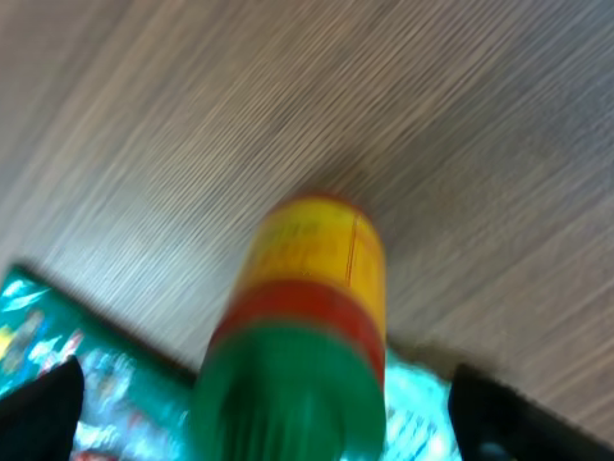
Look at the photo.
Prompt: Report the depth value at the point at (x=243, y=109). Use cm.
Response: I'd say 21.6 cm.

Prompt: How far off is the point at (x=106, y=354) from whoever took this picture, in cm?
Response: Roughly 24.0 cm from the viewpoint.

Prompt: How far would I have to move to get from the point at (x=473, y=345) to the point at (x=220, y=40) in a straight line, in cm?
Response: They're about 21.1 cm apart.

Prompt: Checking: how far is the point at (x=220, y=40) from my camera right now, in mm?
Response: The camera is 209 mm from the point at (x=220, y=40).

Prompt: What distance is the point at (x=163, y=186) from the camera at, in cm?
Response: Looks like 22.9 cm.

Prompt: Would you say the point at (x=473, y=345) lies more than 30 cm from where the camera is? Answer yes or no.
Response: no

